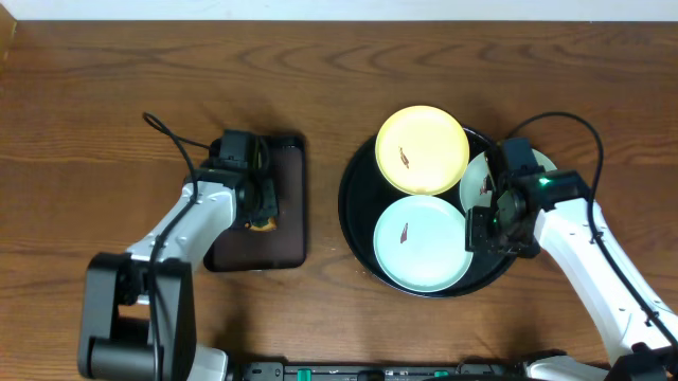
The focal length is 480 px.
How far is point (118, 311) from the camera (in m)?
0.495
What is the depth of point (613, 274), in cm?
46.7
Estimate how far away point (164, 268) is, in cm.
45.2
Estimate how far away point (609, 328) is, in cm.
45.1
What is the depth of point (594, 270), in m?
0.475
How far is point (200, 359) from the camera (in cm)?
59.7
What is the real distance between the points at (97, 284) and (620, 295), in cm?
48.7
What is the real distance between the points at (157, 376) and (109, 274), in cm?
10.4
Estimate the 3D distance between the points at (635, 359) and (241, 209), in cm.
48.0
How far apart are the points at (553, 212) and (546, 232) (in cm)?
2.5
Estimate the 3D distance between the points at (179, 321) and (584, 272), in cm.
39.8
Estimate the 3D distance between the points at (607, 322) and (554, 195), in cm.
15.0
